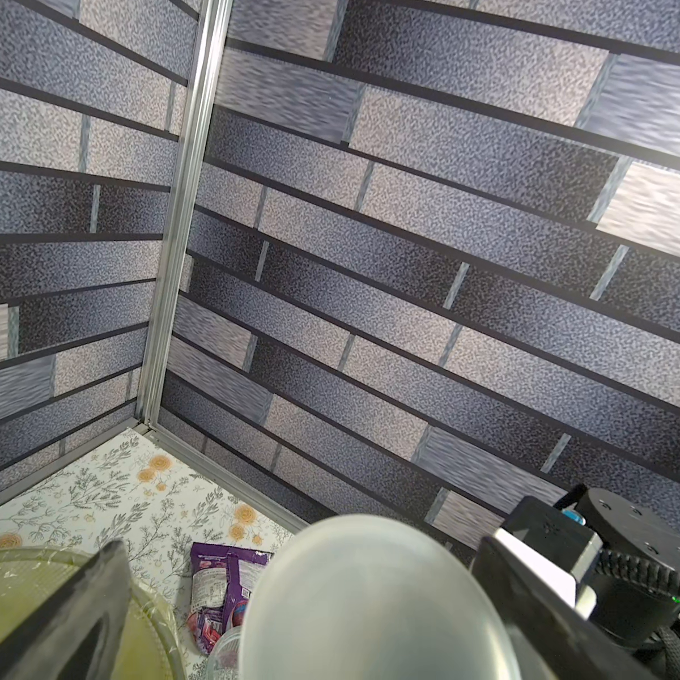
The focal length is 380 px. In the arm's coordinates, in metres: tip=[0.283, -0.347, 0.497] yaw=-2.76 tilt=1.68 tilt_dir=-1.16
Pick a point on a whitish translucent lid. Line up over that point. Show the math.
Whitish translucent lid: pixel (364, 588)
Spot straight below the gripper: (296, 554)
Gap right in the image ≈ 0.014 m
Gap up in the image ≈ -0.012 m
Image right, in the arm's axes = (cos(yaw), sin(yaw)) = (cos(-2.76), sin(-2.76)) = (-0.928, -0.372)
Image up, in the arm's axes = (-sin(yaw), cos(yaw)) = (0.372, -0.928)
Move = gap right · image right + gap up · image up = 0.014 · (-0.928, -0.372) + (-0.012) · (0.372, -0.928) = (-0.017, 0.006) m
Goal = tip + move = (0.283, -0.347) + (-0.017, 0.006) = (0.266, -0.341) m
Distance to move = √((-0.017)² + 0.006²) = 0.018 m
Already lined up (within 0.02 m)? 0.018 < 0.02, so yes
